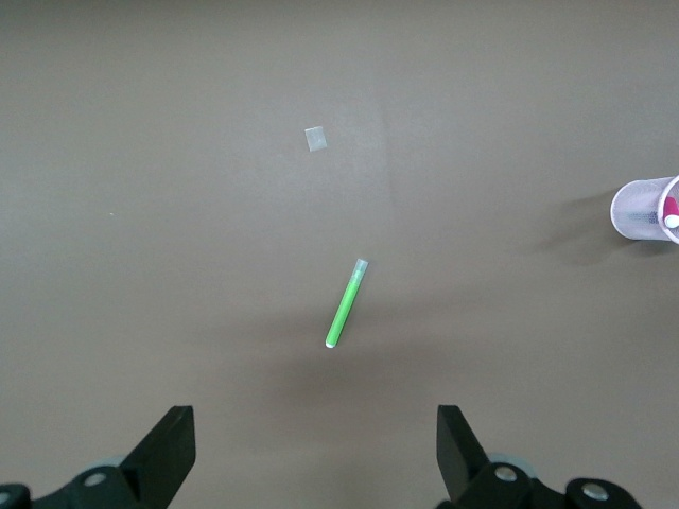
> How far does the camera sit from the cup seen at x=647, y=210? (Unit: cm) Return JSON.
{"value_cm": 50}
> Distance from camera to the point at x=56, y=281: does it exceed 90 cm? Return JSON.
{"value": false}
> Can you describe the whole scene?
A plain grey-brown surface holds a green pen-like object near the middle and a small pale square patch above it. At the right edge is a whitish mesh-like holder with something pink and white inside. Two black gripper fingers reach in from the bottom, and soft shadows fall across the surface.
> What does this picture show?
A bright green pen or marker lies on a plain greyish surface between two black gripper fingers and a pale cup-like holder at the right edge.
